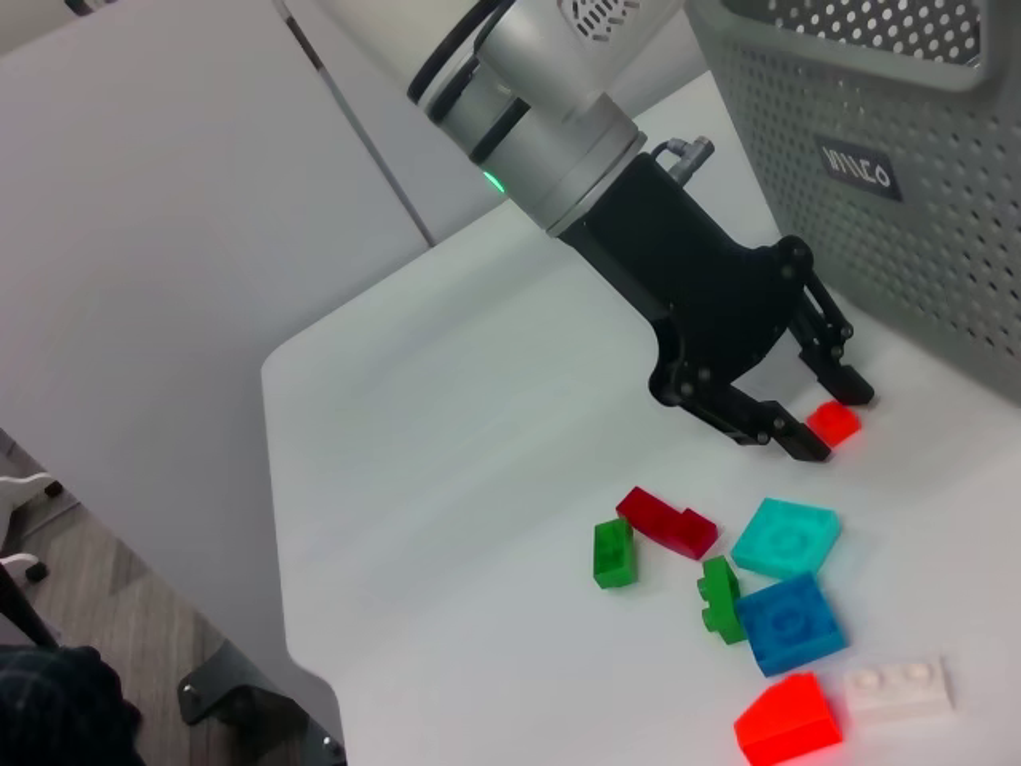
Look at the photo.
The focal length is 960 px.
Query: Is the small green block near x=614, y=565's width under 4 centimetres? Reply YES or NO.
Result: YES.
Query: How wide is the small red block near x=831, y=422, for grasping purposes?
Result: 1.8 centimetres or so.
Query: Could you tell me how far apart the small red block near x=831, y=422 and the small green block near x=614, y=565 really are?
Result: Roughly 11.5 centimetres.
